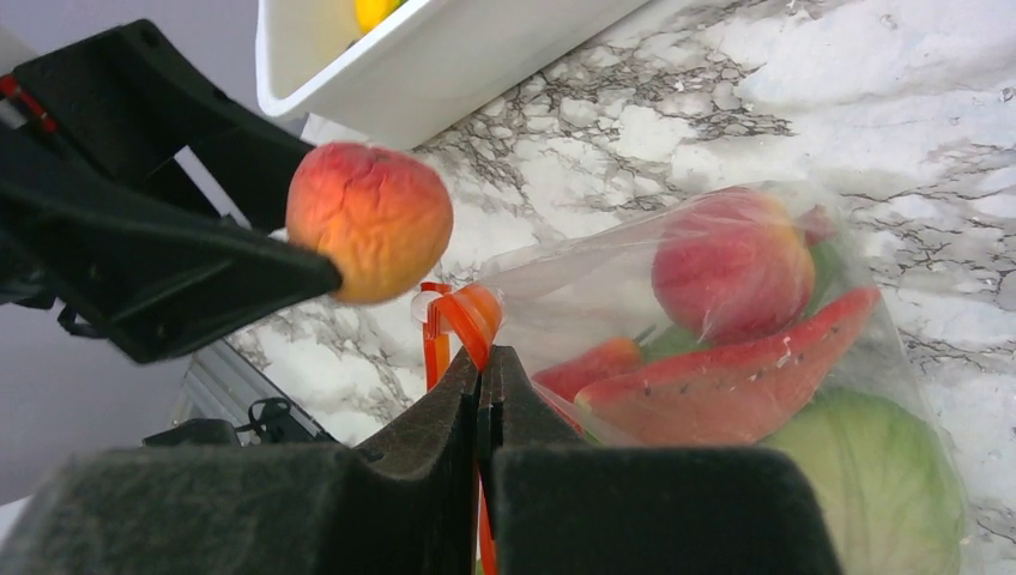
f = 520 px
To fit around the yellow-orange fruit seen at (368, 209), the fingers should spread 5.8 centimeters.
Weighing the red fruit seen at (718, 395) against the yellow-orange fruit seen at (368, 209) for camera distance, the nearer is the yellow-orange fruit.
